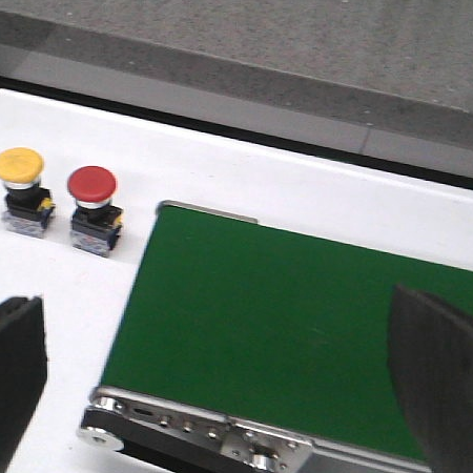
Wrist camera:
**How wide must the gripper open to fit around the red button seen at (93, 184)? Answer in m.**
Roughly 0.037 m

